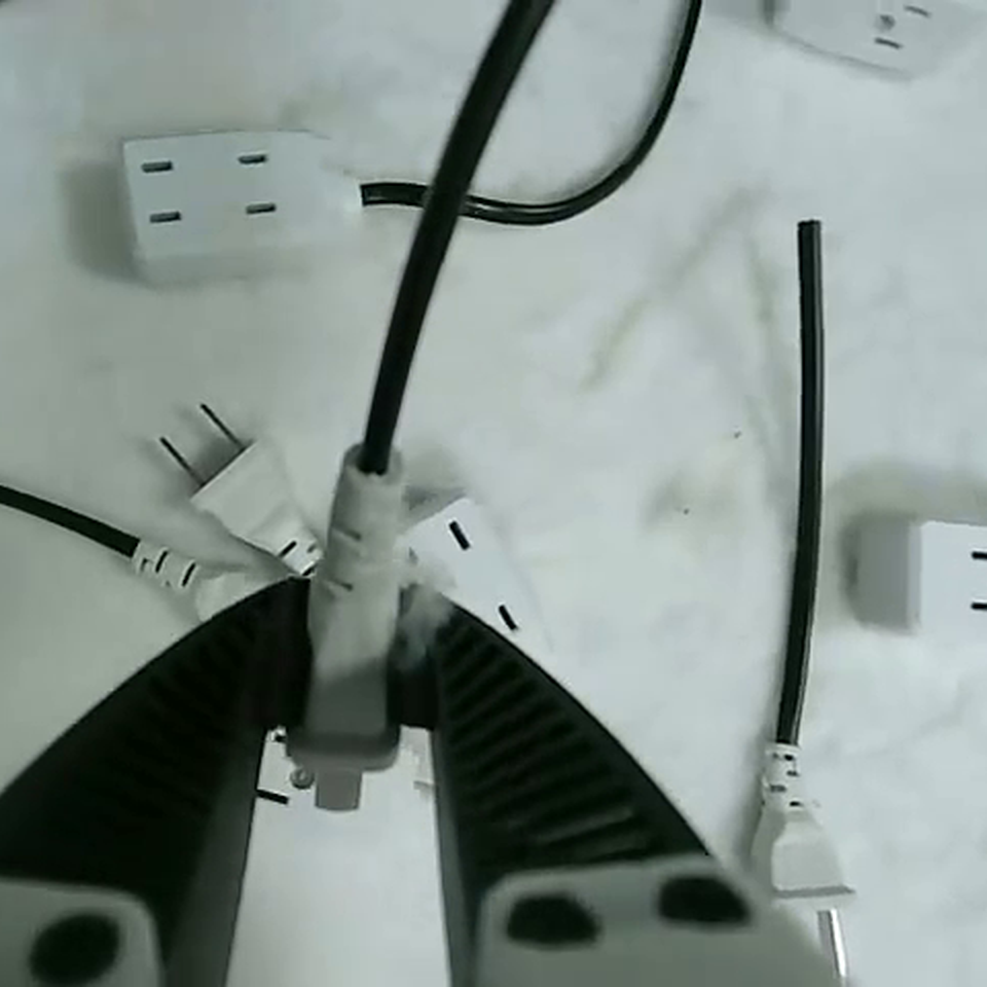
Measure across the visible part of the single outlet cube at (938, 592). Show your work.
Actual span: about 2.6 cm
Edge pixels: (934, 633), (946, 521)
Apparent span = sqrt((946 - 934)^2 + (633 - 521)^2) = 113 px
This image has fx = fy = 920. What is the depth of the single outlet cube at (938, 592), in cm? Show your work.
Distance = focal length * actual span / apparent span = 920 * 2.6 / 113 = 21.2 cm
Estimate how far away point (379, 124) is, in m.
0.24
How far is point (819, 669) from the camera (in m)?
0.23
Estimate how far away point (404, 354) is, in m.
0.11
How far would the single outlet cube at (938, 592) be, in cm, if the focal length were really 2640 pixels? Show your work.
Distance = focal length * actual span / apparent span = 2640 * 2.6 / 113 = 60.7 cm
